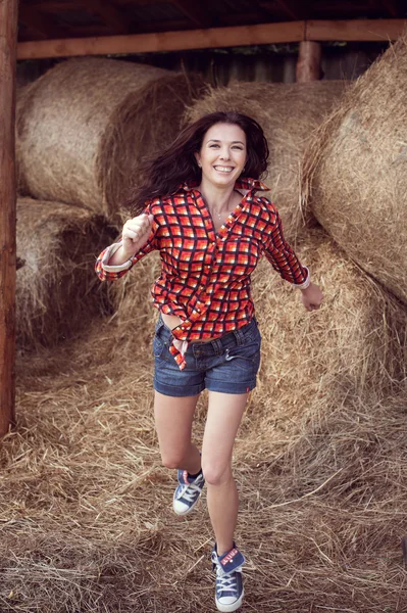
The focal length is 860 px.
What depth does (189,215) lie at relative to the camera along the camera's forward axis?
3027 mm

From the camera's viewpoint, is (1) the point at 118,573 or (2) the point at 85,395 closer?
(1) the point at 118,573

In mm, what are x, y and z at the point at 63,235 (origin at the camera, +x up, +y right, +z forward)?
(526, -1037, 6410)

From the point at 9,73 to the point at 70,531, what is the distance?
7.53 feet

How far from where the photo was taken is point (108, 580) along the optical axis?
333 centimetres

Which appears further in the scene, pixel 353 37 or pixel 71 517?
pixel 353 37

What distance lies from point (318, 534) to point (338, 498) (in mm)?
380

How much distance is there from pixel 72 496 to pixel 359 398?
161 cm

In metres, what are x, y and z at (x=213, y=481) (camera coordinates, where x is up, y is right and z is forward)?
(-0.61, 0.04, 3.00)

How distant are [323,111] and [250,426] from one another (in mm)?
2062

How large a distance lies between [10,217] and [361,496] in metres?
2.24

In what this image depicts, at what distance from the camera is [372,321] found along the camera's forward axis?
4738mm

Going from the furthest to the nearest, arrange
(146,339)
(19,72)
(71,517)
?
(19,72) > (146,339) > (71,517)

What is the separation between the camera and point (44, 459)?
14.7 feet

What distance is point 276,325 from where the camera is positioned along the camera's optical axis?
5.04 m

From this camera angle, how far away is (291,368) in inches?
194

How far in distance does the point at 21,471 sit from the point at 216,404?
66.0 inches

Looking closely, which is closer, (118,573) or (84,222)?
(118,573)

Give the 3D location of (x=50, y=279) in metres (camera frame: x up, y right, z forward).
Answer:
(0.20, -1.12, 6.35)

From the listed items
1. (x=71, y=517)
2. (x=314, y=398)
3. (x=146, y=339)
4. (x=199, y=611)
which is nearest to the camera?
(x=199, y=611)

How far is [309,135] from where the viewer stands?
5.12 meters

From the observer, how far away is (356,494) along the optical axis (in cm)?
407

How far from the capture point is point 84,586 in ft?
10.7
